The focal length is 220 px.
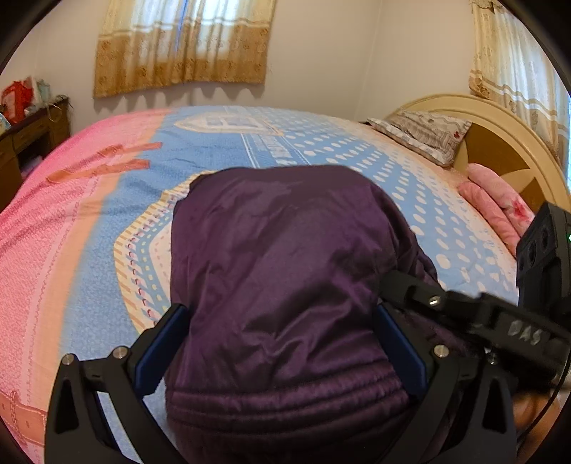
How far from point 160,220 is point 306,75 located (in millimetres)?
1921

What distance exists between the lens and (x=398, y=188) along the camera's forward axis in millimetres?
450

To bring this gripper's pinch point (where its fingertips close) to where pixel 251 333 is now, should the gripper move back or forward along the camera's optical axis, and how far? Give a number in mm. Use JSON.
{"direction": "back", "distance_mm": 39}

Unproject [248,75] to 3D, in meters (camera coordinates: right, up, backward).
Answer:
(-0.243, 1.331, -1.351)

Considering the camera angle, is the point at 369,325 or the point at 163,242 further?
the point at 163,242

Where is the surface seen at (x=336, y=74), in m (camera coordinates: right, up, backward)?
(0.527, 1.535, -1.498)

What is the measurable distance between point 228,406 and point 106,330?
0.138 m

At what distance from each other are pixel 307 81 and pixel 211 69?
0.824m

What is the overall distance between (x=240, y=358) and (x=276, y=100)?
198.9cm

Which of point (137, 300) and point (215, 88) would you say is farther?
point (215, 88)

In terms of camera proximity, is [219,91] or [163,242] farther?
[219,91]

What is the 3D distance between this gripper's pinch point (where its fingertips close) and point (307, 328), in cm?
3.9

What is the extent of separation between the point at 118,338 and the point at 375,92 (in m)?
2.128

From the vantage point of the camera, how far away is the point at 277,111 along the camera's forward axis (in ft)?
3.032

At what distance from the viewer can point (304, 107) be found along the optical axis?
169.9 cm

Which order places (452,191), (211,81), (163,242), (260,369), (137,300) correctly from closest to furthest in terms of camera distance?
(260,369), (137,300), (163,242), (452,191), (211,81)

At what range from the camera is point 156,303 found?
0.165 meters

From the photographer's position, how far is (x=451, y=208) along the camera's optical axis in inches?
18.14

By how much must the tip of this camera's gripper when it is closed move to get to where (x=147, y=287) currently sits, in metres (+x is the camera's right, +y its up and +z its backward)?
(-0.123, -0.006, -0.044)

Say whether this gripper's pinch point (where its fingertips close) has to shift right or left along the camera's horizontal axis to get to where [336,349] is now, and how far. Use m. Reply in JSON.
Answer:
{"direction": "right", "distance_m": 0.028}

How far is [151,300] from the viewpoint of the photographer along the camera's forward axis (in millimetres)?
165

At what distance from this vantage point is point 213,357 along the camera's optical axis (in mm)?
90

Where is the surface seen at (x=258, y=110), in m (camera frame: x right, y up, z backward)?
(-0.095, 0.626, -0.888)

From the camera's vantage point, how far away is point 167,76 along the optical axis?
1136mm

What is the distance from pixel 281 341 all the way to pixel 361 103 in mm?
2215

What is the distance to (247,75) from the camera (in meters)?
1.347

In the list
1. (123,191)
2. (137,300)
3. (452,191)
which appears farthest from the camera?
(452,191)
